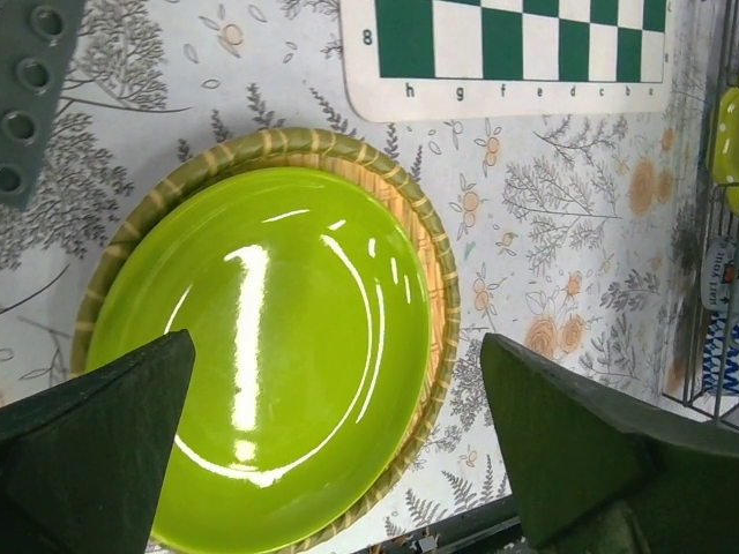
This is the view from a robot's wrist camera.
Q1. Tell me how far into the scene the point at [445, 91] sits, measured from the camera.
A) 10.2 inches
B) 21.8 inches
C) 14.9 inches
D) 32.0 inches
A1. A)

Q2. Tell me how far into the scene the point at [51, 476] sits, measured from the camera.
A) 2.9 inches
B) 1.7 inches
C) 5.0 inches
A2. A)

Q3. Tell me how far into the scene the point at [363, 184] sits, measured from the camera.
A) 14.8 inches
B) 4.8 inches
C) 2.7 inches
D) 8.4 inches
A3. D)

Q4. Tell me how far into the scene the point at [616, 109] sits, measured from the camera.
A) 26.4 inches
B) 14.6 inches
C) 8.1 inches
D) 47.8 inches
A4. B)

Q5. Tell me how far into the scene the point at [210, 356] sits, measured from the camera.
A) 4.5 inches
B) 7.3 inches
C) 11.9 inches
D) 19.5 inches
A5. B)

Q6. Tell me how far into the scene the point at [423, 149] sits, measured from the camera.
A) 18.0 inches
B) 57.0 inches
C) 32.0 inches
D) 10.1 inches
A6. D)

